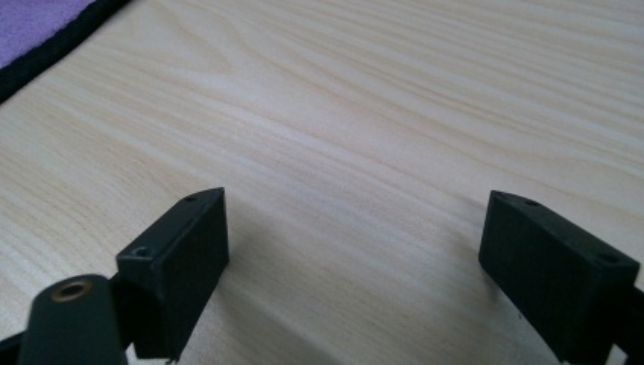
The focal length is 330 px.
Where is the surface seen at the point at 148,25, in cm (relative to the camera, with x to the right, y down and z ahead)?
(-8.4, -7.6, 15.8)

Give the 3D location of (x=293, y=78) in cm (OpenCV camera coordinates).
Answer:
(-1.2, -4.4, 14.0)

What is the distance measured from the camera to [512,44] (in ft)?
0.493

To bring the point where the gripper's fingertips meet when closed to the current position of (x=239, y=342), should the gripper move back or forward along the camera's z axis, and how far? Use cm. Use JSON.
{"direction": "back", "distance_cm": 2.1}

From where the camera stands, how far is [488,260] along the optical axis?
0.093 metres

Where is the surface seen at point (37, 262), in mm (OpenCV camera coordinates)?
(-88, 25, 102)

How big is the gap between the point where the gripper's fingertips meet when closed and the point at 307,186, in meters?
0.015

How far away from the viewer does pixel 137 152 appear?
12.2 cm

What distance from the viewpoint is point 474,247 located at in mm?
104

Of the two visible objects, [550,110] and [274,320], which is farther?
[550,110]

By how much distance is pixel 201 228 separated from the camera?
68 millimetres

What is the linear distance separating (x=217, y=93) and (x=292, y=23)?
0.054m

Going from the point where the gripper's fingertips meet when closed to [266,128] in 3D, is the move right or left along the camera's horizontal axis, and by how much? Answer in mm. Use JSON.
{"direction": "left", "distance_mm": 30}

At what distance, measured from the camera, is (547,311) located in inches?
2.70

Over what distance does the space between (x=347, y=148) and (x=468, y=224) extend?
0.161 ft

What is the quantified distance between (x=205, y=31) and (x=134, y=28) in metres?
0.035

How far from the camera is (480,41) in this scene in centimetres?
15.2

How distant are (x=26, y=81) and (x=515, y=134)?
0.660 ft

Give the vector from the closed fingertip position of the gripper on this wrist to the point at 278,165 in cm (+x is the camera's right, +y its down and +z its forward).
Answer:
(-2.4, -1.3, 0.7)

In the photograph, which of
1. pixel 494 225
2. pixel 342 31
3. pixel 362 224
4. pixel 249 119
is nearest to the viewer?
pixel 494 225

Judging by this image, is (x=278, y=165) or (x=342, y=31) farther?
(x=342, y=31)

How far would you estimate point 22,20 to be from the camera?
0.152 meters

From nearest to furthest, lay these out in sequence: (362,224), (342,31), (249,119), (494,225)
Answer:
(494,225) < (362,224) < (249,119) < (342,31)

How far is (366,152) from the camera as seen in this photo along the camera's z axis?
0.122m

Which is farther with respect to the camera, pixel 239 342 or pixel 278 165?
pixel 278 165

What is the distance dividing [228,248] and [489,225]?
7.5 centimetres

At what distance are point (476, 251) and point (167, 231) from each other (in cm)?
8.9
